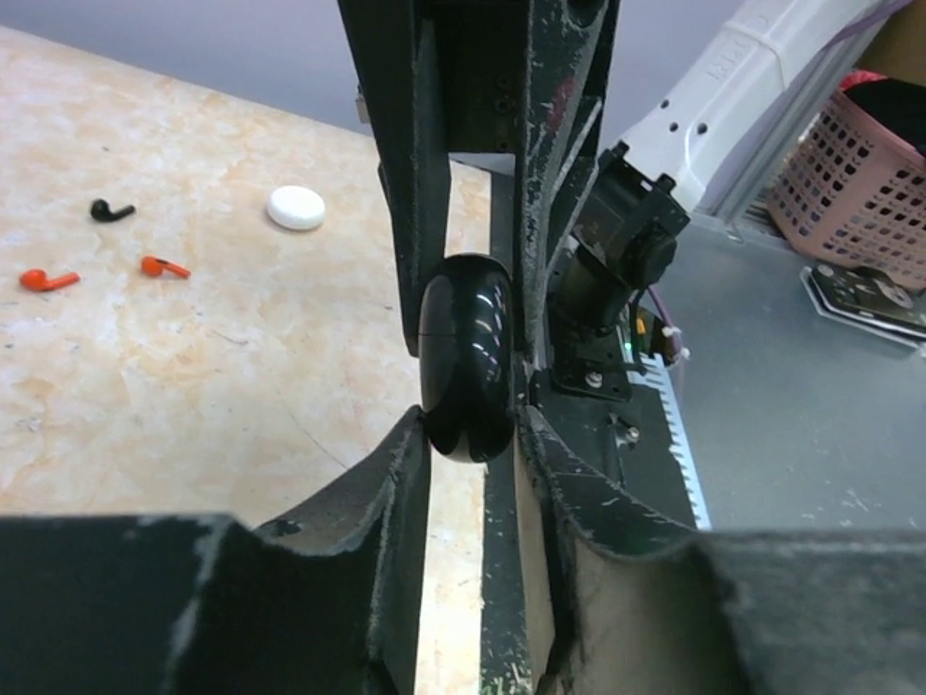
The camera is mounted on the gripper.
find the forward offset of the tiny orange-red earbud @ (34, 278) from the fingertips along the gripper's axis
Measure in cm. 18.8cm
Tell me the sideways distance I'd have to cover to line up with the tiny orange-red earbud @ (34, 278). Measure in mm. left: 290mm
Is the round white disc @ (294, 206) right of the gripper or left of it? left
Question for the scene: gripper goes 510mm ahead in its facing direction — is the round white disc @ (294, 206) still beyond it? nope
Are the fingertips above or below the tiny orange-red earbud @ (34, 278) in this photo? below
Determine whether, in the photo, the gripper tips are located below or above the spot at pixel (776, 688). above
